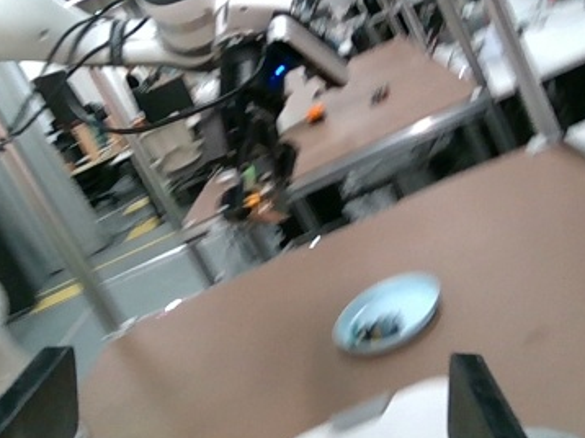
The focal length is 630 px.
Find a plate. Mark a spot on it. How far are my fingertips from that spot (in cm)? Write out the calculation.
Where the fingertips would meet: at (267, 365), depth ≈ 16.4 cm
Plate: at (391, 312), depth ≈ 104.6 cm
Ahead = object depth - fingertip depth = 104.6 - 16.4 = 88.2 cm
Right of the fingertips ≈ 14.6 cm
Down from the fingertips ≈ 23.5 cm
Total distance = √(ahead² + right² + down²) = √(88.2² + 14.6² + 23.5²) = 92.4 cm
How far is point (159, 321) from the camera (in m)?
1.51
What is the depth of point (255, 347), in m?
1.17
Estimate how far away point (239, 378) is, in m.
1.09
